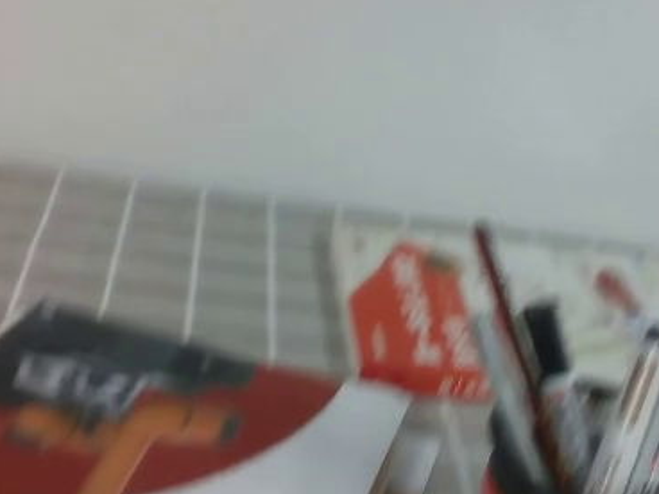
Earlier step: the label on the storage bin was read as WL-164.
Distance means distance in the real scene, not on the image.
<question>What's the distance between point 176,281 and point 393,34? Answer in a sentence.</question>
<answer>The distance is about 220 mm.</answer>
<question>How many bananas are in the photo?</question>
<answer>None</answer>
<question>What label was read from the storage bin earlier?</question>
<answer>WL-164</answer>
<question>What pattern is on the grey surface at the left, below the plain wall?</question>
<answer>It has pale lines running across it, dividing it up like tiles.</answer>
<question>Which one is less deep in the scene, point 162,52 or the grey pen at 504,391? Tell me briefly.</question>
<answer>Going with the grey pen at 504,391.</answer>
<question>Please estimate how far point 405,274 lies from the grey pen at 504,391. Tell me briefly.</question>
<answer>Just about 260 mm.</answer>
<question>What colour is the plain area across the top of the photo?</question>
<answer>White or pale grey</answer>
